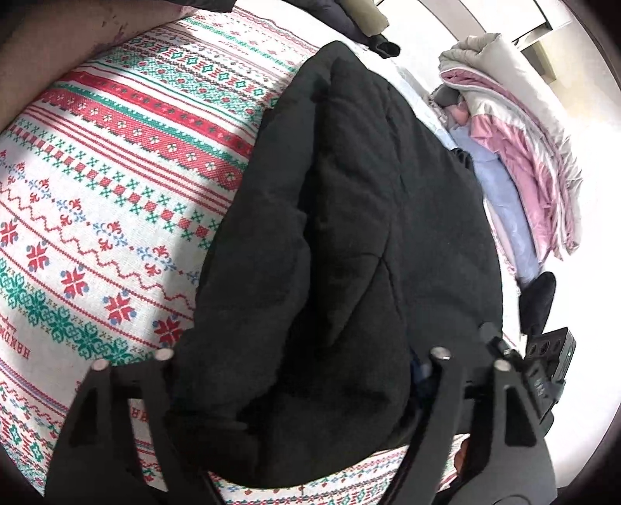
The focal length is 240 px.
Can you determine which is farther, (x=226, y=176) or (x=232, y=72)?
(x=232, y=72)

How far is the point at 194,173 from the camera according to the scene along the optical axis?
0.409 ft

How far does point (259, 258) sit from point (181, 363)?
50 mm

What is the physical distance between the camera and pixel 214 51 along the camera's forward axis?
0.532 ft

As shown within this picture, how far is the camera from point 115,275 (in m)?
0.09

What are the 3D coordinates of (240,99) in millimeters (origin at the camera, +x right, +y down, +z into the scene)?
(-48, -118, 160)

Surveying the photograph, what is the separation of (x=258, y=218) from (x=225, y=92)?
12.8cm

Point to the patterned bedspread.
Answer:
(97, 175)

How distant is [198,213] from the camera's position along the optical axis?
0.12 meters

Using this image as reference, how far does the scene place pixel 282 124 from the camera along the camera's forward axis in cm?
13.2

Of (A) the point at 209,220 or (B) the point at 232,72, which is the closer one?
(A) the point at 209,220

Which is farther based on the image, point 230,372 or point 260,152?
point 260,152

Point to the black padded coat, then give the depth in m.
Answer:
(349, 233), 0.106 m

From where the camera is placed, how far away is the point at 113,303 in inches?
3.25

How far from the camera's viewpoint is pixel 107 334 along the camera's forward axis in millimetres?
76

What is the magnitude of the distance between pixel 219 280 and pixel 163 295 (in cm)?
3.7

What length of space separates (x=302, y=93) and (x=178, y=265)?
14.3 cm

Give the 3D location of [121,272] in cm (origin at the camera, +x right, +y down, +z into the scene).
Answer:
(-8.5, 1.2, 8.9)

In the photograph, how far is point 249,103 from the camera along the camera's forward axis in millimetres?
163
